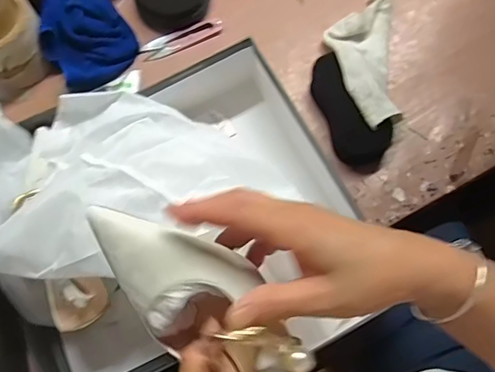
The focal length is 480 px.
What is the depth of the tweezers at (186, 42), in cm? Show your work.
Edges: (139, 54), (222, 24)
Physical span across the line of sight ≈ 10.8 cm
Apparent span = √((222 − 139)² + (54 − 24)²) = 88 px
Depth = focal length × physical span / apparent span = 480 × 10.8 / 88 = 58.9 cm
